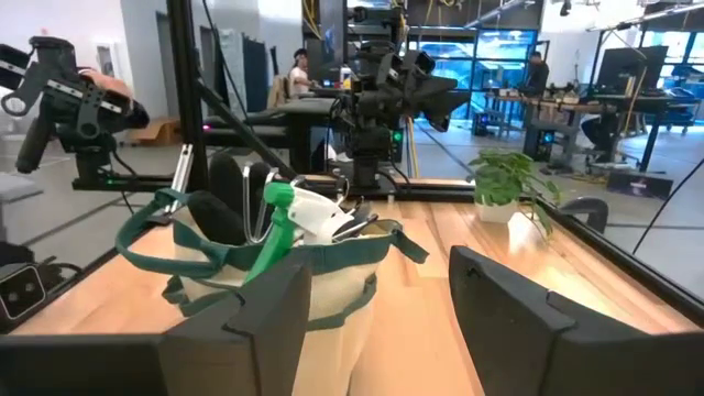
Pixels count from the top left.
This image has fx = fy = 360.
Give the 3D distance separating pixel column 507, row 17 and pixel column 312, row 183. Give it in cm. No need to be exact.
550 cm.
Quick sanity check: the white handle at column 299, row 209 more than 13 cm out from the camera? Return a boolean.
True
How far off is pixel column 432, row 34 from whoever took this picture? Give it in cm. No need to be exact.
516 cm.
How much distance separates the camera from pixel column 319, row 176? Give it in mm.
895 mm.
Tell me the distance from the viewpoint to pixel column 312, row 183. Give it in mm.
790 mm.
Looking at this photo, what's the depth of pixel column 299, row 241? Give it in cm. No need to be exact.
24 cm.
